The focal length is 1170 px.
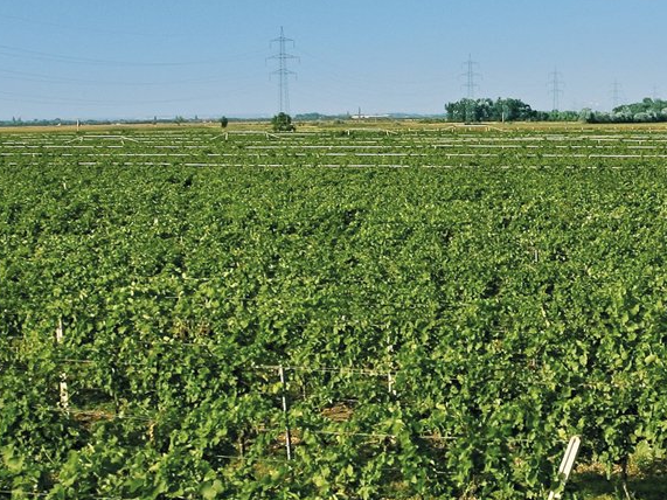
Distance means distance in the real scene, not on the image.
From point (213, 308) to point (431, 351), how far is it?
4.09m

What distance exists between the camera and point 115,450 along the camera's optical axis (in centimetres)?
1016

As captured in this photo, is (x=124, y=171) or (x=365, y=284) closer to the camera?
(x=365, y=284)

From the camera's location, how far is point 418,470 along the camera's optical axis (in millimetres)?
10004

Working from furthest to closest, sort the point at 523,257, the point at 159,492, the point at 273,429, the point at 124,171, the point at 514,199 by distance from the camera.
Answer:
the point at 124,171 → the point at 514,199 → the point at 523,257 → the point at 273,429 → the point at 159,492

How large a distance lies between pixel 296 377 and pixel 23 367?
140 inches

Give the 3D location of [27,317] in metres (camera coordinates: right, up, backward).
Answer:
(-4.23, -0.95, -17.90)

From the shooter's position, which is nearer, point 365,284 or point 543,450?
point 543,450

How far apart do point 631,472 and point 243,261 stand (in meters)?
11.2

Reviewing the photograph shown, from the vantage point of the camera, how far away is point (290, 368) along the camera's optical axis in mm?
15101

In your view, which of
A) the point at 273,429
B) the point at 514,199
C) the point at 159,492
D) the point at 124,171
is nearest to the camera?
the point at 159,492

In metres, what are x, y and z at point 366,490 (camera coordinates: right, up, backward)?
(0.29, -1.96, -9.73)

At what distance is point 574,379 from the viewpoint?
12.0 metres

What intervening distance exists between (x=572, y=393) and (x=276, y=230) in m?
18.8

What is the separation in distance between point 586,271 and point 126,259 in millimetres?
9757

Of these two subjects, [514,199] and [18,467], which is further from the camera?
[514,199]

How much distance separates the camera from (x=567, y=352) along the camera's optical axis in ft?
43.9

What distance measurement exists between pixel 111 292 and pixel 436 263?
5492 millimetres

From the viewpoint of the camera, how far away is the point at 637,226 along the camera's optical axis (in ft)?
91.0

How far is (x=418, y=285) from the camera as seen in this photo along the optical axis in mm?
18057

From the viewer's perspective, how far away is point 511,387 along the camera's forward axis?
12278mm

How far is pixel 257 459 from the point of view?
476 inches

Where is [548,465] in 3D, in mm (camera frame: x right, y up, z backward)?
(1863, -1876, -10050)
